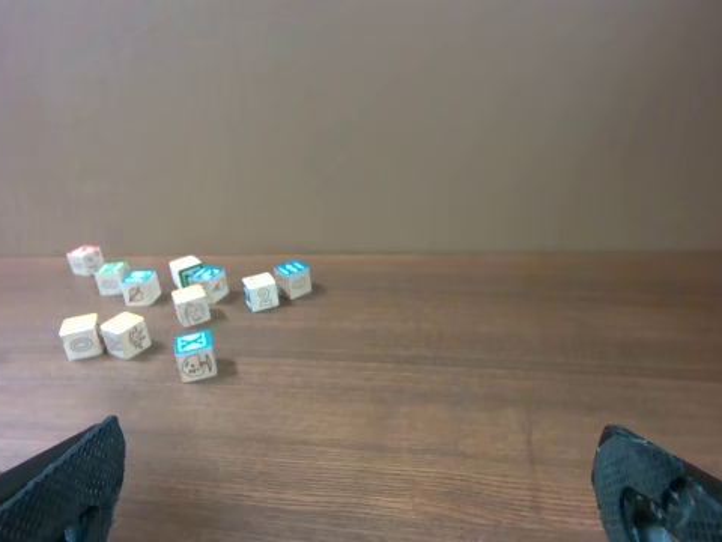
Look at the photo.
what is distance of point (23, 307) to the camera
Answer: approximately 56.2 cm
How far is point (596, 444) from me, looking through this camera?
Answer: approximately 32.8 cm
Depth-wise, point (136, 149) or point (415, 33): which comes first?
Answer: point (415, 33)
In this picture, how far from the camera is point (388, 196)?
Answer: approximately 61.5 cm
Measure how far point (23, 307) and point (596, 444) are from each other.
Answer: approximately 60.4 cm
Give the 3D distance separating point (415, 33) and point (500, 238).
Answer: approximately 26.4 cm
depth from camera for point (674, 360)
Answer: approximately 40.8 cm
